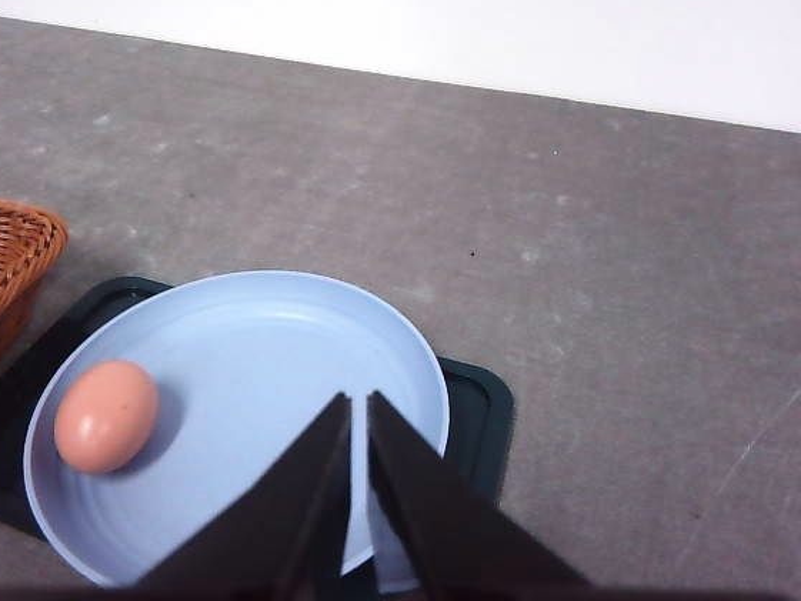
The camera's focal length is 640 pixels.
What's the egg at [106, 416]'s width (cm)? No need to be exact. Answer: 4 cm
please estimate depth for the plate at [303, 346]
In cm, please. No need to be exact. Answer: 37 cm
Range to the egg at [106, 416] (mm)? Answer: 290 mm
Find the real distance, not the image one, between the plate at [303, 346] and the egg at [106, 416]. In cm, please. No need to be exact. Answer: 12 cm
